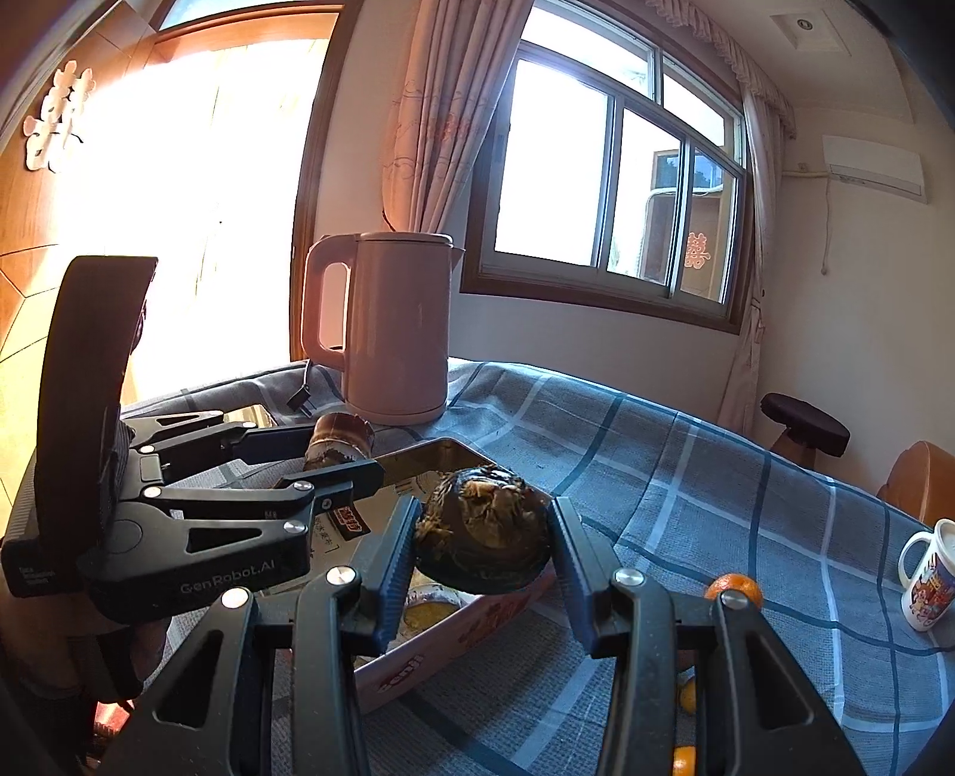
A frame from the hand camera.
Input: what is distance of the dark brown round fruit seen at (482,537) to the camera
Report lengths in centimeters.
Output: 10.0 centimeters
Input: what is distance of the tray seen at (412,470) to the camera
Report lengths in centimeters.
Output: 31.4 centimeters
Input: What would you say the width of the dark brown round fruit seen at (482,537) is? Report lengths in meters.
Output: 0.039 meters
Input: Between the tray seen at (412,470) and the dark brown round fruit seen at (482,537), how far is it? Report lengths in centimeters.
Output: 22.3 centimeters
